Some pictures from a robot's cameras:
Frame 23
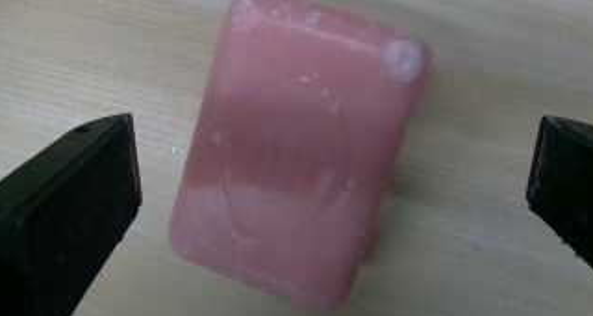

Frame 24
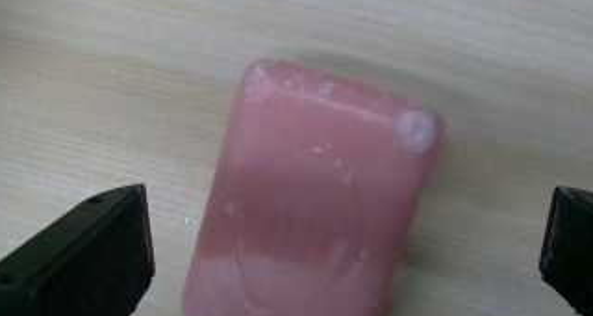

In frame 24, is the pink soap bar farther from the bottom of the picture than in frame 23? no
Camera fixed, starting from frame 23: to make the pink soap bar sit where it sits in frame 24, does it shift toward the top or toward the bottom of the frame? toward the bottom
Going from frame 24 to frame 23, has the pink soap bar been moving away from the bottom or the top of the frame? the bottom
